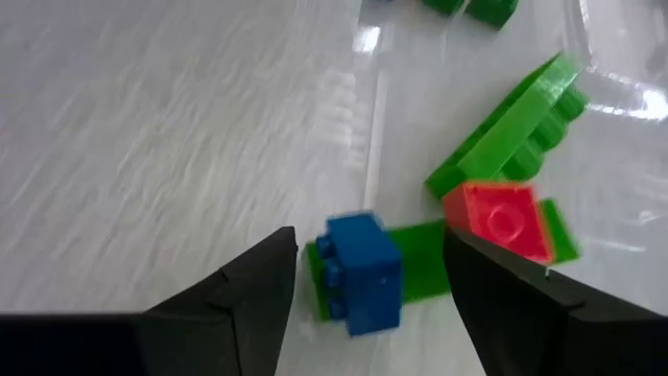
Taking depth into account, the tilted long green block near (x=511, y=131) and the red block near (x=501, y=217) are 7.7 centimetres apart.
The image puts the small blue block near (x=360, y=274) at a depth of 10.9 centimetres.
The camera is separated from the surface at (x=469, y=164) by 17.4 centimetres.
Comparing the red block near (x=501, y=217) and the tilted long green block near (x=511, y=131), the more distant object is the tilted long green block.
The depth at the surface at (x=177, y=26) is 21.4 centimetres.
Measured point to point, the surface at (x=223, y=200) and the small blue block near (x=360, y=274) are 9.7 centimetres apart.
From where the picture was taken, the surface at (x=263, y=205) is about 18.1 centimetres away.
